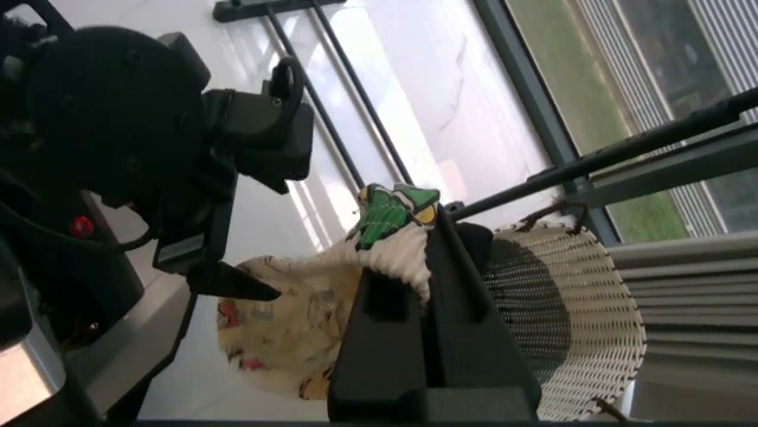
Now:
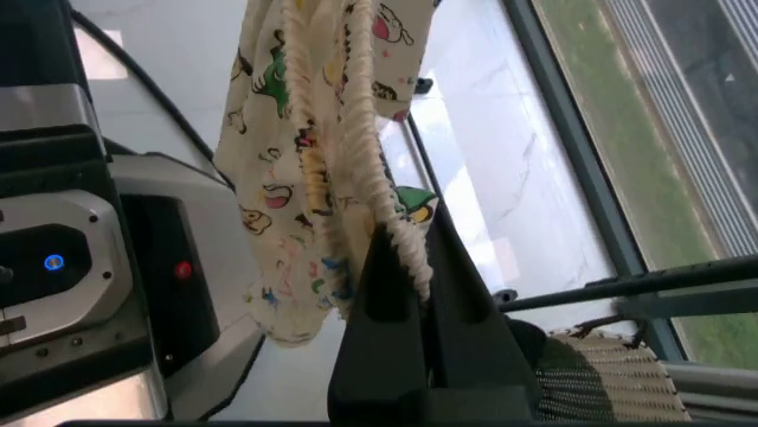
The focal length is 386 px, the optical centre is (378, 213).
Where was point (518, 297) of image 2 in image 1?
[464, 205]
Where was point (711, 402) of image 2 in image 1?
[642, 274]
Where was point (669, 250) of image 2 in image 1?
[602, 142]
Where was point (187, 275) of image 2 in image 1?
[88, 232]
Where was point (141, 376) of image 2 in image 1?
[21, 346]
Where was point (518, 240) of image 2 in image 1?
[459, 151]
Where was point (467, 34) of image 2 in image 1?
out of view
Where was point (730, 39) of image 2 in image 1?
out of view
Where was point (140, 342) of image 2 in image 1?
[15, 308]
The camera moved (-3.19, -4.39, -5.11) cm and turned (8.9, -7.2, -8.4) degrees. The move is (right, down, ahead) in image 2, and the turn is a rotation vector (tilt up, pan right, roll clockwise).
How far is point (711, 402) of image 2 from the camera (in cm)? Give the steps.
In image 1: (642, 274)
Lens distortion: small
Without the rotation = (642, 274) rotated by (-8.9, 7.2, 8.4) degrees = (717, 396)
Shift in x = 717 - 711 = 6 px, too small to triangulate
Estimated depth ≈ 107.2 cm
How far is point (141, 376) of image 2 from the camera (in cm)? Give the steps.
In image 1: (21, 346)
Lens distortion: too large to triangulate
Estimated depth ≈ 36.4 cm
